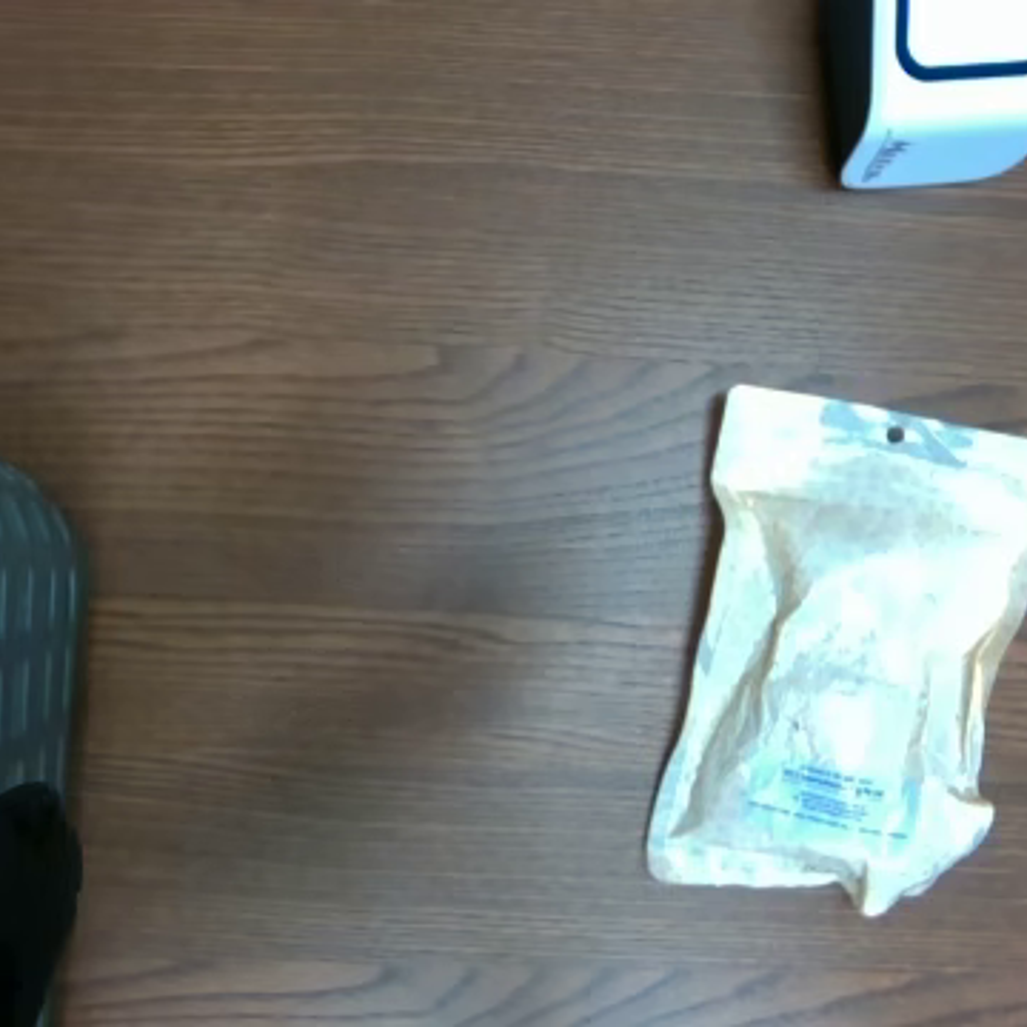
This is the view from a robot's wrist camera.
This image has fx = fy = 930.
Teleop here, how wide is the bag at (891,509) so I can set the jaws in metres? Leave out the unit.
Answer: 0.130
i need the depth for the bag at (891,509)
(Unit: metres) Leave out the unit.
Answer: 0.421
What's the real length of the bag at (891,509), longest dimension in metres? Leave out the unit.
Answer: 0.216
